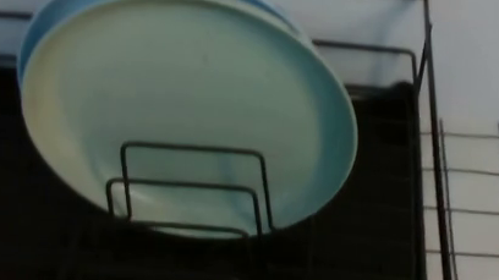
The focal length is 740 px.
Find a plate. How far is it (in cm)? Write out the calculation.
Position in the image: (182, 70)
Endpoints: (22, 103), (355, 127)
Span in pixels = sqrt((355 - 22)^2 + (127 - 103)^2) = 334 px
Real span: about 19.1 cm
Depth = focal length * real span / span in pixels = 740 * 19.1 / 334 = 42.3 cm
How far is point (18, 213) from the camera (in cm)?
51.6
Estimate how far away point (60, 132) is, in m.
0.448
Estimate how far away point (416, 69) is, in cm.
58.7
